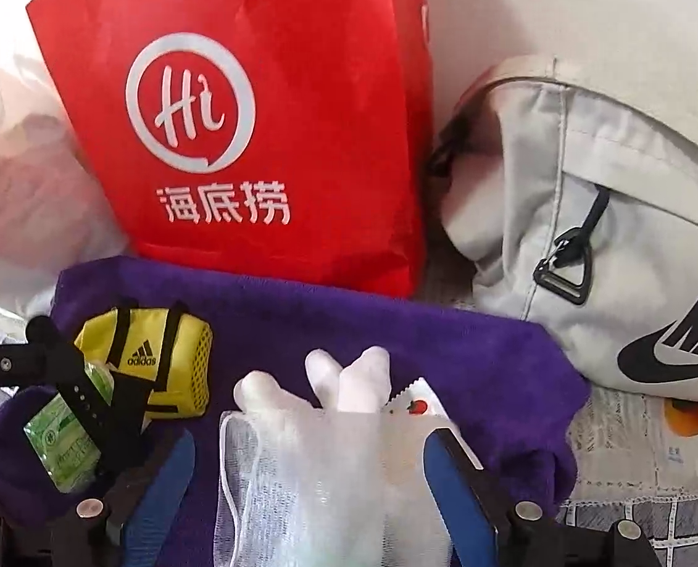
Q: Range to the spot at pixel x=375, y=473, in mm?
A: 136
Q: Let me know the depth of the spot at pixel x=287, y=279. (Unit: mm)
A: 244
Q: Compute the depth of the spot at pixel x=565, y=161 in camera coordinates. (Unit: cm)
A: 16.2
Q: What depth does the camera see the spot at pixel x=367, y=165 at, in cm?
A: 18.2
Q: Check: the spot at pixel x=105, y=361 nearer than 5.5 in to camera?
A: No
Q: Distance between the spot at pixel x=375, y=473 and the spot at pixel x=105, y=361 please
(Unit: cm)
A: 19.6
